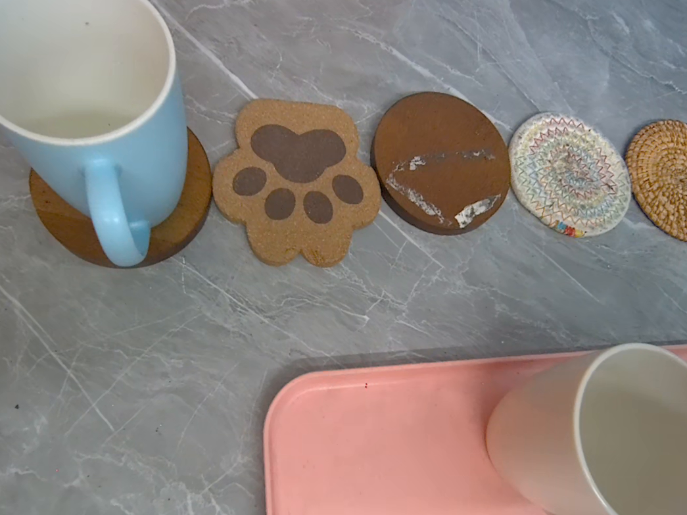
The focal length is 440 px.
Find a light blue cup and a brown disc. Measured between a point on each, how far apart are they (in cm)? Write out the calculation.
Light blue cup: pixel (70, 58), depth ≈ 22.6 cm
Brown disc: pixel (438, 152), depth ≈ 33.4 cm
Gap across the image ≈ 21.4 cm
Depth gap = 33.4 − 22.6 = 10.8 cm
Total distance = √(gap across the image² + depth gap²) = √(21.4² + 10.8²) = 24.0 cm
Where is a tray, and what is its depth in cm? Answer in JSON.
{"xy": [385, 486], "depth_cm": 27.3}
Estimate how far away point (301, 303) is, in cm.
29.8
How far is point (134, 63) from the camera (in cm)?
22.9
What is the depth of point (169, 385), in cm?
27.1
